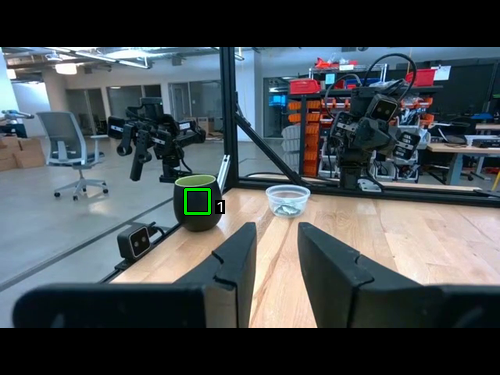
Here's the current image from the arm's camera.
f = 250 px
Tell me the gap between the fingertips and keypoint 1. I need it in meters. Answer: Looks like 0.394 m.
